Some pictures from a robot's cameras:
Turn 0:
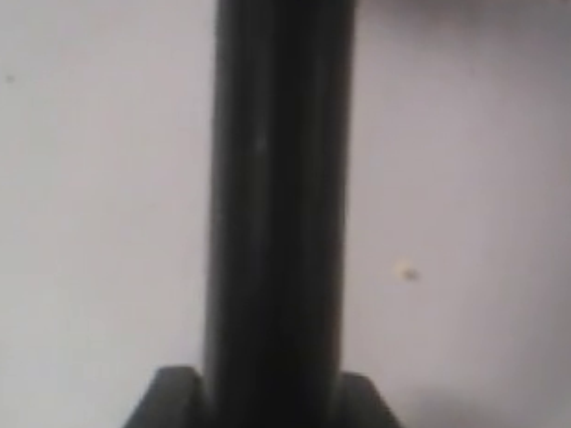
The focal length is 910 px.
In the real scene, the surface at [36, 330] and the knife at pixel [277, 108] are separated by 7.3 centimeters, point to point.
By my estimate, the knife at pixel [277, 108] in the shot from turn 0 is 9.3 centimeters from the camera.
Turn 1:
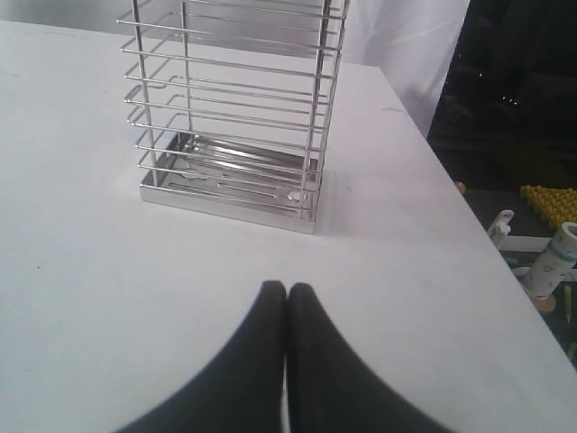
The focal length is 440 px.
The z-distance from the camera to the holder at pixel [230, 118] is 52.1 centimeters.
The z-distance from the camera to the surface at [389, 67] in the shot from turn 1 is 82.3 centimeters.
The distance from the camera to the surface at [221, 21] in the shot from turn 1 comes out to 77.6 centimeters.
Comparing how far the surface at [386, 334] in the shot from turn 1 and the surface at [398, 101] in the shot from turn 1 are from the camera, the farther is the surface at [398, 101] in the shot from turn 1.
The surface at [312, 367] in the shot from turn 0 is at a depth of 9.5 centimeters.
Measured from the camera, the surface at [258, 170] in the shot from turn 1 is 43.0 centimeters away.
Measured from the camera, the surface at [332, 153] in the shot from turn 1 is 48.5 centimeters away.
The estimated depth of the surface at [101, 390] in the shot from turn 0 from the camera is 15.1 centimeters.
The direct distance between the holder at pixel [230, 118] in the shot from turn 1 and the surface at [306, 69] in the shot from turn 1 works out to 20.7 centimeters.
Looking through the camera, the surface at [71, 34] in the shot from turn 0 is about 13.1 centimeters away.
